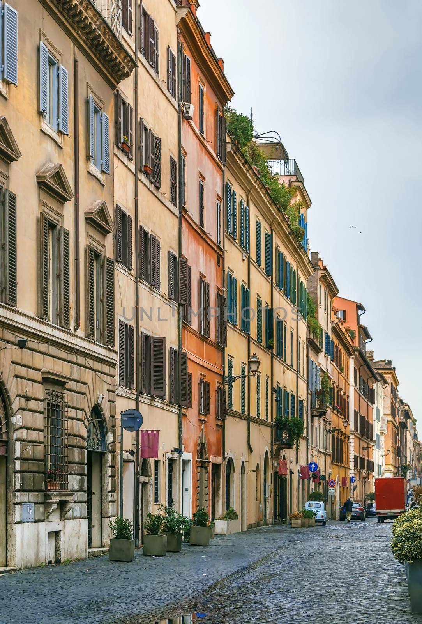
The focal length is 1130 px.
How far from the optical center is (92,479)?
27.2m

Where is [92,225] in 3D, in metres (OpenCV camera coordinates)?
(-2.78, -2.03, 26.34)

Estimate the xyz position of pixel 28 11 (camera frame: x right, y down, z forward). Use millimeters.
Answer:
(-3573, -5890, 22047)

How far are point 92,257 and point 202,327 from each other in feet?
47.2

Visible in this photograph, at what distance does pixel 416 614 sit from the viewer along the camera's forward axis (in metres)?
15.5

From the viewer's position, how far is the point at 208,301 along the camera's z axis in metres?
41.6

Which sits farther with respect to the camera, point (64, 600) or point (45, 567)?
point (45, 567)

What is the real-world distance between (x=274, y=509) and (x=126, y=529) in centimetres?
3412

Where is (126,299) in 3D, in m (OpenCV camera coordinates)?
(-2.26, -0.34, 29.92)

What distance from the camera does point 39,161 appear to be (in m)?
22.6

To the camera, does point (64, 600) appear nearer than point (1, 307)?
Yes

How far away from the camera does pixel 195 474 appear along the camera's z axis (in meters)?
38.8

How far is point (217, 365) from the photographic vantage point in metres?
43.3

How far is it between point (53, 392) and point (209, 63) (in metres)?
22.4

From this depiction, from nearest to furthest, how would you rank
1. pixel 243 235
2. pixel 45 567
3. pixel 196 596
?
pixel 196 596, pixel 45 567, pixel 243 235

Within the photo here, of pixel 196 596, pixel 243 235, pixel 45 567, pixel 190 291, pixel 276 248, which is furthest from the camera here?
pixel 276 248

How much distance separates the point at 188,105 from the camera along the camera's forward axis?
3812 centimetres

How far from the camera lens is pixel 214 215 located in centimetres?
4384

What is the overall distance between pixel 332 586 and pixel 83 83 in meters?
12.9

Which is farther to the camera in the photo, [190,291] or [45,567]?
[190,291]

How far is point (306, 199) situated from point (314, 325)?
27.3ft

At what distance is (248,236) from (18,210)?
29.8 m

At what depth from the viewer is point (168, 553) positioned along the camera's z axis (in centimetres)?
2712
